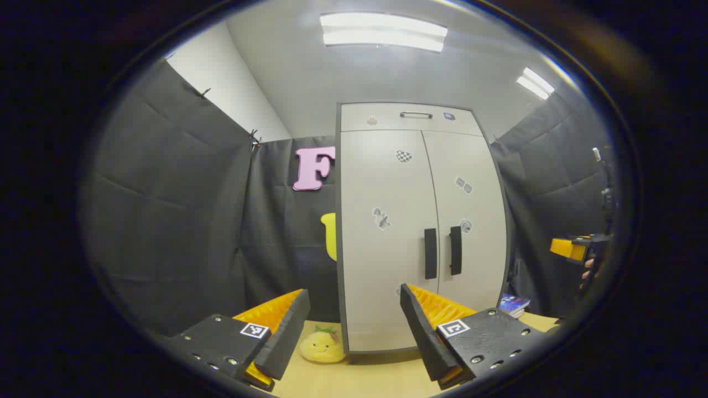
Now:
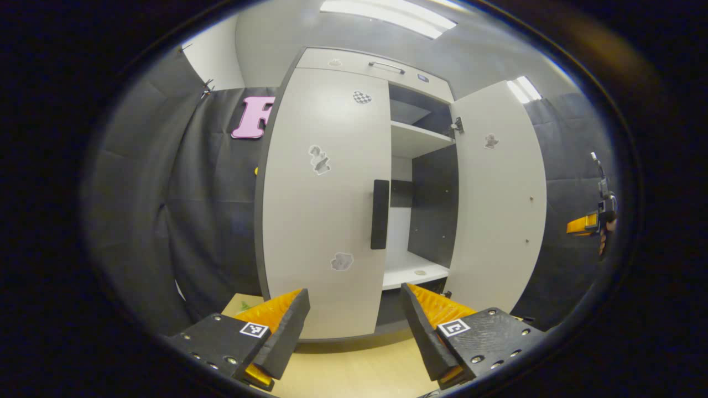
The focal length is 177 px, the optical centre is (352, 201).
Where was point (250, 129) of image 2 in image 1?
[309, 181]
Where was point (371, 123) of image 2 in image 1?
[416, 180]
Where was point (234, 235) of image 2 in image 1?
[307, 273]
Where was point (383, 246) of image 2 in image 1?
[434, 276]
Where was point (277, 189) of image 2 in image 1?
[353, 244]
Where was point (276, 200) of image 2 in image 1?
[352, 251]
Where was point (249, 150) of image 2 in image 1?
[312, 201]
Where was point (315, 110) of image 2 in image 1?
[369, 176]
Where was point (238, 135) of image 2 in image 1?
[299, 187]
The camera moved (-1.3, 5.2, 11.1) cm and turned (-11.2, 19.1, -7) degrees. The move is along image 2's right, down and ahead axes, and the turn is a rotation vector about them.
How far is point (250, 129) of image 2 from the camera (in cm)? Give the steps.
Same point in image 1: (309, 181)
Lens distortion: too large to triangulate
Depth by eye ≈ 75.4 cm
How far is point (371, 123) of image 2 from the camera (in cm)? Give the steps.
Same point in image 1: (416, 180)
Lens distortion: too large to triangulate
Depth by eye ≈ 35.5 cm
